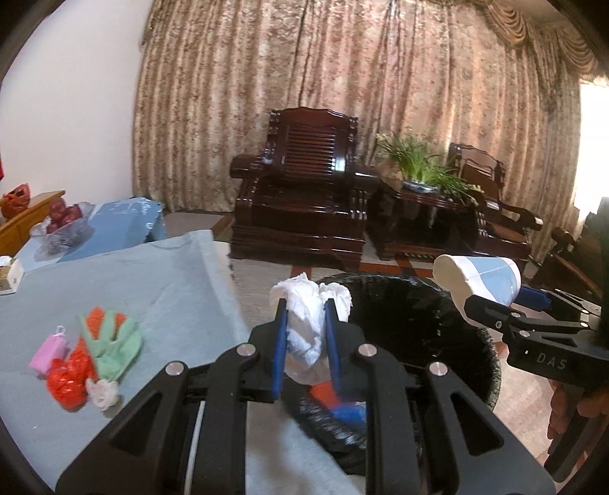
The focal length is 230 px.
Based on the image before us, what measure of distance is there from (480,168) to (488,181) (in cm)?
15.0

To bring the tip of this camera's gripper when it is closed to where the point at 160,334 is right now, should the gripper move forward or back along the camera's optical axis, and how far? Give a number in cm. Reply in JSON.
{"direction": "forward", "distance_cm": 13.8}

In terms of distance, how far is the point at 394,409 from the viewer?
0.153 ft

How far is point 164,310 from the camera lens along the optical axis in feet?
1.017

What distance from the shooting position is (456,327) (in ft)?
1.090

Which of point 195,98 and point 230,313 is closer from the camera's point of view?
point 230,313

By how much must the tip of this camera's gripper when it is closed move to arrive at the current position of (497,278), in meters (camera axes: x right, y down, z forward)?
(0.161, -0.010, 0.017)

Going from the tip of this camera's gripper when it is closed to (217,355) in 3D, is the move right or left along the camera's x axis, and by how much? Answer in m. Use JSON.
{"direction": "left", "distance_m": 0.109}

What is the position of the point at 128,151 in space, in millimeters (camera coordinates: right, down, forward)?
(-1875, -1031, 1762)

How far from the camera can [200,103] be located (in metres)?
1.690

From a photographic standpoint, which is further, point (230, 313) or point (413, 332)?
point (413, 332)

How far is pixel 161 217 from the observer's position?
3.104 ft

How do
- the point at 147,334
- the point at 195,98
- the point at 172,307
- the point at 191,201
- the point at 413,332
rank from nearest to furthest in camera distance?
the point at 147,334 < the point at 172,307 < the point at 413,332 < the point at 195,98 < the point at 191,201

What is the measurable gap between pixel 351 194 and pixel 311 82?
1.099 m

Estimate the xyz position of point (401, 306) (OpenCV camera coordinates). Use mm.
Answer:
(179, 107, 408)

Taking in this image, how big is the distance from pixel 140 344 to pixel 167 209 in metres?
2.294

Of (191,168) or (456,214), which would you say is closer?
(456,214)

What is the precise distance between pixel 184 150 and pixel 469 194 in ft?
8.118

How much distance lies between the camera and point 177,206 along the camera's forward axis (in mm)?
2108

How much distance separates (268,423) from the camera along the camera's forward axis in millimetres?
185

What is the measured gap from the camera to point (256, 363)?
72 millimetres

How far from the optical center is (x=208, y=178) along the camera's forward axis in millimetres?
2019

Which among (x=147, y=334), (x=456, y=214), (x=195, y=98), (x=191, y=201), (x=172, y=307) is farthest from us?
(x=191, y=201)

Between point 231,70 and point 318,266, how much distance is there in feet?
6.151

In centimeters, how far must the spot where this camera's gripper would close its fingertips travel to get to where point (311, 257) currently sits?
138.0

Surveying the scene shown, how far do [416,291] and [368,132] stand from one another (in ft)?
5.820

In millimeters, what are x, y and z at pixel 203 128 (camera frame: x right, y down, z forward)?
(-953, -1122, 1804)
